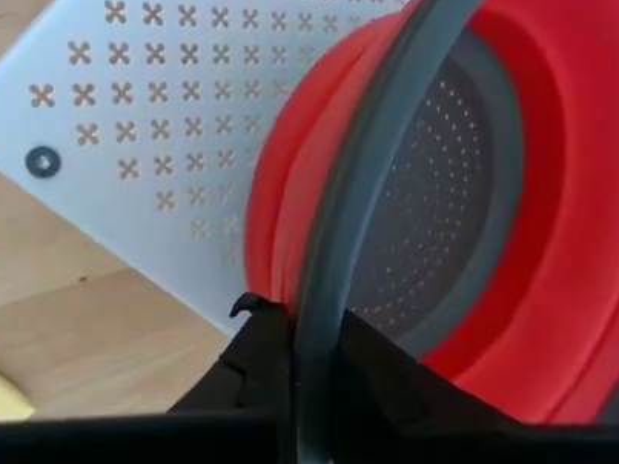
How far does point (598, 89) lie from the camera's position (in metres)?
0.174

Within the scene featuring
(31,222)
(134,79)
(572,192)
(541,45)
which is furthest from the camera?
(31,222)

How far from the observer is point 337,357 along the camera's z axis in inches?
3.31

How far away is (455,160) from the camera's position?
177 mm

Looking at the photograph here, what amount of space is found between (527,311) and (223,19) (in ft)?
0.490

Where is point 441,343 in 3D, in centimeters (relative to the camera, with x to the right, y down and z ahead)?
(4.8, 4.1, 19.0)

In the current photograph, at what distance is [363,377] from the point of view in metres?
0.072

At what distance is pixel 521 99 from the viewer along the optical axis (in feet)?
0.593

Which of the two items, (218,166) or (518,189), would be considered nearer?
(218,166)

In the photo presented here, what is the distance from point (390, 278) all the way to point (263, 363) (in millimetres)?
104

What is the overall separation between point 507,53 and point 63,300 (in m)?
0.251

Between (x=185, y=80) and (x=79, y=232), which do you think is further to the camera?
(x=79, y=232)

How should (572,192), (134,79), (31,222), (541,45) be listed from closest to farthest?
(134,79) → (541,45) → (572,192) → (31,222)

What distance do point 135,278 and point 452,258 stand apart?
0.633 feet

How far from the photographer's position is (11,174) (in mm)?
129

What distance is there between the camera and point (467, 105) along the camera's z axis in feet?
0.564

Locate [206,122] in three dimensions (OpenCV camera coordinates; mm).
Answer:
(-34, -36, 160)

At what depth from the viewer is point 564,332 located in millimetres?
190

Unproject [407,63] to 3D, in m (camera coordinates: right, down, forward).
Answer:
(0.015, -0.027, 0.081)

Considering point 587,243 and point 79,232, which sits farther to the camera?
point 79,232

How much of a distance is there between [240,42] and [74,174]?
6.8 cm

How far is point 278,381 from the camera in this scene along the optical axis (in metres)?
0.069

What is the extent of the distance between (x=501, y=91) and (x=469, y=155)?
0.024m
